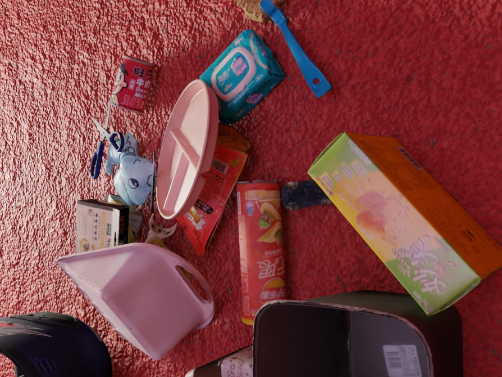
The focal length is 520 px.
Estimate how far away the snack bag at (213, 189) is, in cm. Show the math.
Edges: (238, 132), (188, 239)
Real size ~ 19.9 cm
Size in pixels = sqrt((238 - 188)**2 + (239 - 132)**2) = 118 px
Distance = focal length * real size / size in pixels = 520 * 19.9 / 118 = 87.7 cm
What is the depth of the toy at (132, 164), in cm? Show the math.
Edges: (108, 138), (149, 196)
Real size ~ 13.5 cm
Size in pixels = sqrt((149 - 108)**2 + (196 - 138)**2) = 71 px
Distance = focal length * real size / size in pixels = 520 * 13.5 / 71 = 98.9 cm
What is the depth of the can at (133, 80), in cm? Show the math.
Edges: (140, 59), (125, 109)
Real size ~ 9.8 cm
Size in pixels = sqrt((140 - 125)**2 + (109 - 59)**2) = 52 px
Distance = focal length * real size / size in pixels = 520 * 9.8 / 52 = 98.0 cm
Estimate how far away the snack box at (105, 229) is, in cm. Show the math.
Edges: (95, 199), (95, 250)
Real size ~ 9.5 cm
Size in pixels = 250 - 199 = 51 px
Distance = focal length * real size / size in pixels = 520 * 9.5 / 51 = 96.9 cm
